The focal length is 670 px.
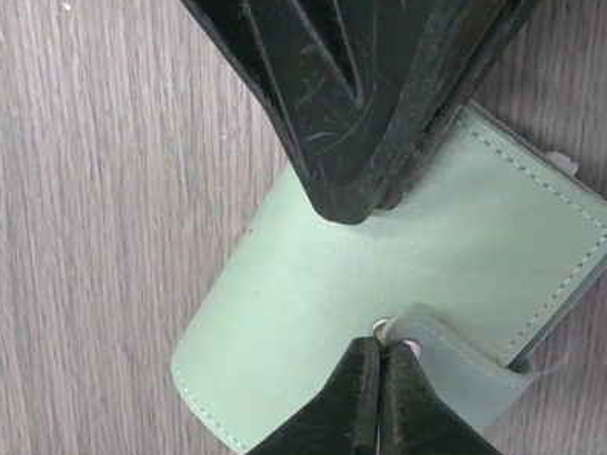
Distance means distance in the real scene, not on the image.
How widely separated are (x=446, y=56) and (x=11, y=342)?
0.186 m

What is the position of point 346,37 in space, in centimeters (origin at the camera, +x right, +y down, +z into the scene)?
(0.7, -3.0, 10.8)

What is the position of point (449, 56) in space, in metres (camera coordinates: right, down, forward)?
(0.020, -0.024, 0.092)

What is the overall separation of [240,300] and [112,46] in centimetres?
7.7

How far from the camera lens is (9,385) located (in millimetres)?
231

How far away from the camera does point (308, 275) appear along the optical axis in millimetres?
156

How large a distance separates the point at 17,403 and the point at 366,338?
0.478 ft

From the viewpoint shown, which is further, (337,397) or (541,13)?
(541,13)

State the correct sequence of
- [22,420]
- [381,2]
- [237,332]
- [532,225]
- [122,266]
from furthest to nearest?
[22,420] > [122,266] > [237,332] > [532,225] > [381,2]

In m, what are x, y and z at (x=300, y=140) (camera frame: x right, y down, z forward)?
(0.000, -0.017, 0.132)

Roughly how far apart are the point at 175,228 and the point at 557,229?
107 mm

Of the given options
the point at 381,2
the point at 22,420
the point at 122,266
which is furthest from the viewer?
the point at 22,420

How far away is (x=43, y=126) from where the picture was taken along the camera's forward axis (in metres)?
0.201

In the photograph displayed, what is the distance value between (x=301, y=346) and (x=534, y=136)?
0.075 metres

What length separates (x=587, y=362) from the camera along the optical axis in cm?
16.5

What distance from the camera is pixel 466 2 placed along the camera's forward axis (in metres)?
0.080

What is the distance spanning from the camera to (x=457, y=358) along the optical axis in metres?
0.145

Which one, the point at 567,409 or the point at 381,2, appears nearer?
the point at 381,2

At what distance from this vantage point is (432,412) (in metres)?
0.095

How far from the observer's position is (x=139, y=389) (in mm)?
214

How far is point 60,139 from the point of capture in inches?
7.89

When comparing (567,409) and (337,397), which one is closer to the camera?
(337,397)

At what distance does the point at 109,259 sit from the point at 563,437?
140 mm
